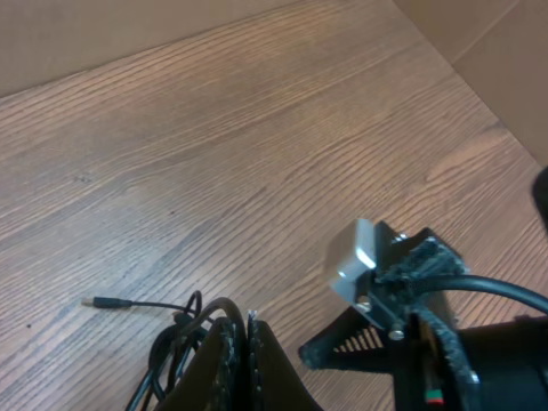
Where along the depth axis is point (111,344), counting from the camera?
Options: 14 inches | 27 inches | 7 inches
14 inches
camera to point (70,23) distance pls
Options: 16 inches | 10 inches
16 inches
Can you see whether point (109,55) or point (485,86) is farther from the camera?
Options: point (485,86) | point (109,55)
point (485,86)
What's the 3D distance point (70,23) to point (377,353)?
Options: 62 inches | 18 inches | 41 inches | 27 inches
18 inches
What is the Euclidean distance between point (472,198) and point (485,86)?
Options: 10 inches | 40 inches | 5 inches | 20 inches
10 inches
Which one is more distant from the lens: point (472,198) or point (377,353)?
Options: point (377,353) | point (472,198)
point (472,198)
